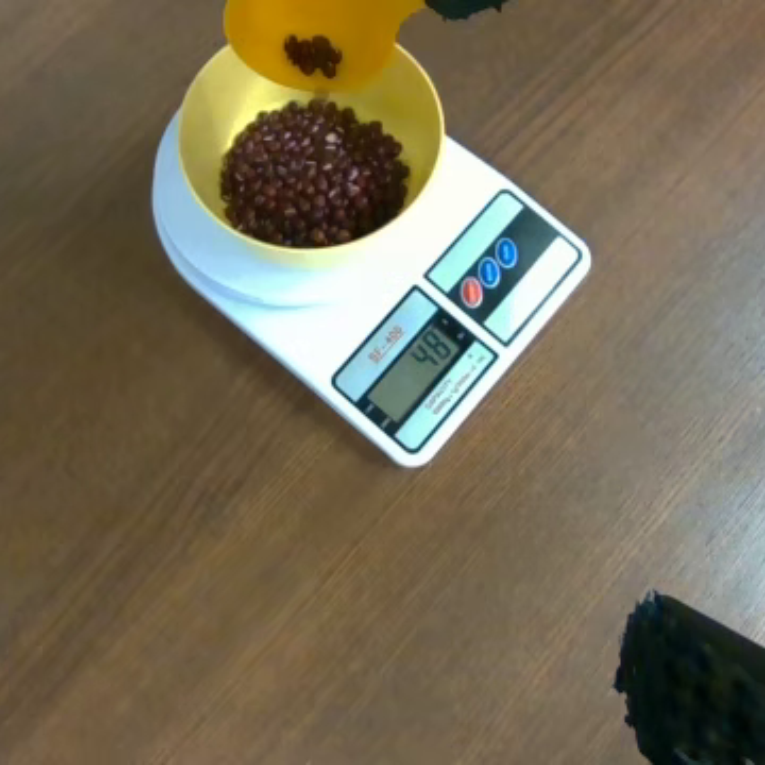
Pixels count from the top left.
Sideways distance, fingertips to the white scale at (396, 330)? Should be 4.0 centimetres to the right.
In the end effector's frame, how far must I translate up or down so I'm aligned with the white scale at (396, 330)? The gripper's vertical error to the white scale at (396, 330), expressed in its own frame, is 5.7 centimetres down.
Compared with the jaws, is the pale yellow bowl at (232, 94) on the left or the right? Left!
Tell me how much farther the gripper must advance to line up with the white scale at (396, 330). 25.3 centimetres.
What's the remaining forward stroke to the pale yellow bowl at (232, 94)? The pale yellow bowl at (232, 94) is 29.4 centimetres ahead.
